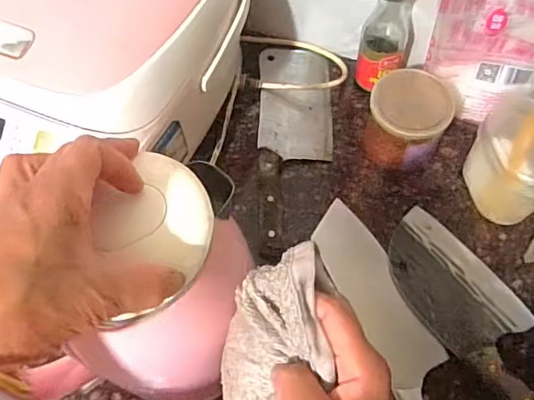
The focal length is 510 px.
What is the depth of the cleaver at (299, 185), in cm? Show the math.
Endpoints: (278, 48), (278, 256)
Actual size ≈ 24.4 cm
Size in pixels = 256 − 48 = 208 px
Depth = focal length × actual size ÷ size in pixels = 510 × 24.4 ÷ 208 = 59.8 cm
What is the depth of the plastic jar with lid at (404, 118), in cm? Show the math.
Endpoints: (409, 68), (409, 170)
Actual size ≈ 11.4 cm
Size in pixels = 170 − 68 = 102 px
Depth = focal length × actual size ÷ size in pixels = 510 × 11.4 ÷ 102 = 57.0 cm
